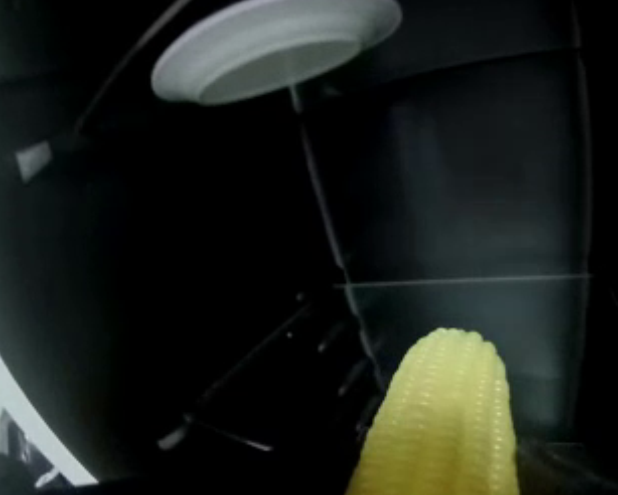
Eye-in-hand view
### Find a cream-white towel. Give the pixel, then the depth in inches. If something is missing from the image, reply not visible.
not visible

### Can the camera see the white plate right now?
Yes

